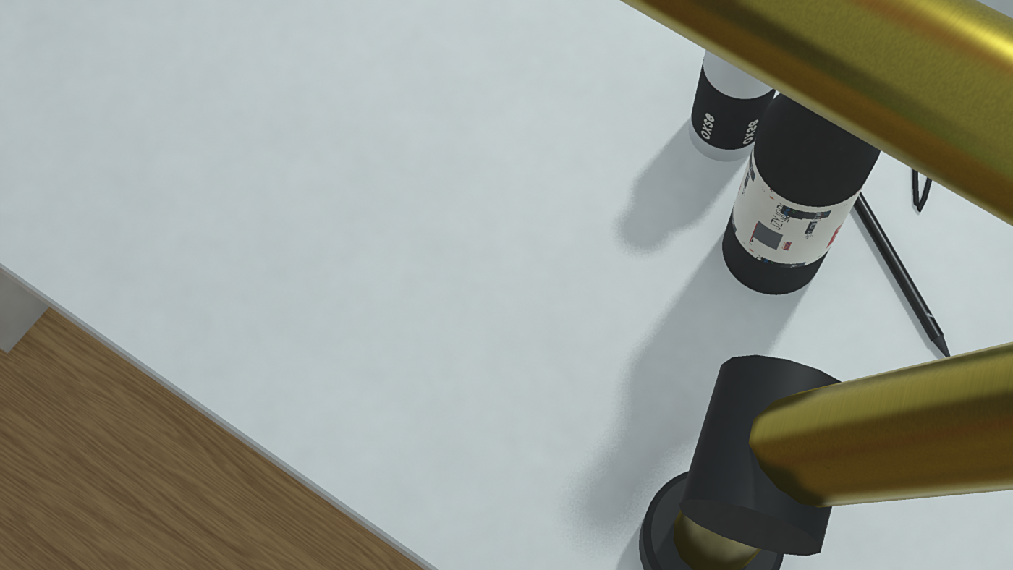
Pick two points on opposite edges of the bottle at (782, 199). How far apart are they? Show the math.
Actual size ≈ 5.9 cm
Opposite edges: (742, 178), (839, 230)
Size in the image = √((839 − 742)² + (230 − 178)²) = 110 px
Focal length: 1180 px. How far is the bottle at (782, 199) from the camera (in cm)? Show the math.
Distance from the camera = focal length × actual size / size in the image = 1180 × 5.9 / 110 = 63.3 cm
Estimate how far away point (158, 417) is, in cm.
160.0
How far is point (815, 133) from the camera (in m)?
0.556
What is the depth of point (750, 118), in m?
0.694
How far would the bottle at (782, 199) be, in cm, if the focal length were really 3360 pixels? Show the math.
Distance from the camera = focal length × actual size / size in the image = 3360 × 5.9 / 110 = 180.2 cm
